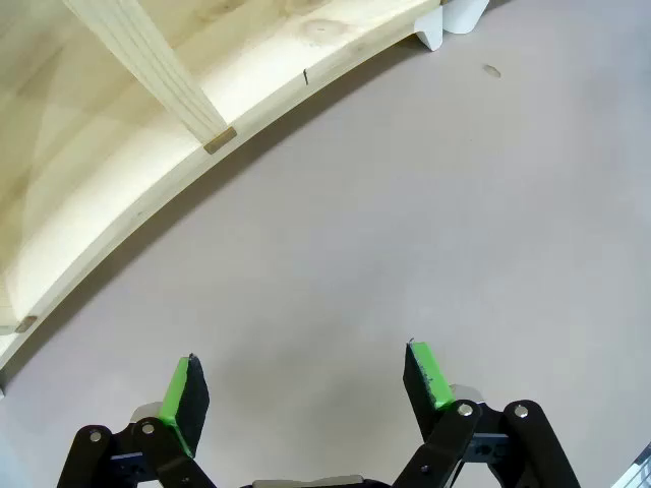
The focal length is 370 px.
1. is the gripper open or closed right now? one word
open
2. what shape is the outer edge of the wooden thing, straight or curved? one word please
curved
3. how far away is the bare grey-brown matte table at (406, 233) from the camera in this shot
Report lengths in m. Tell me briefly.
That's 0.243 metres.
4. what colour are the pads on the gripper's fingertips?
the fingertip pads are bright green and black.
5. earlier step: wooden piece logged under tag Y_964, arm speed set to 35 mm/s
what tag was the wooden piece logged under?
tag Y_964
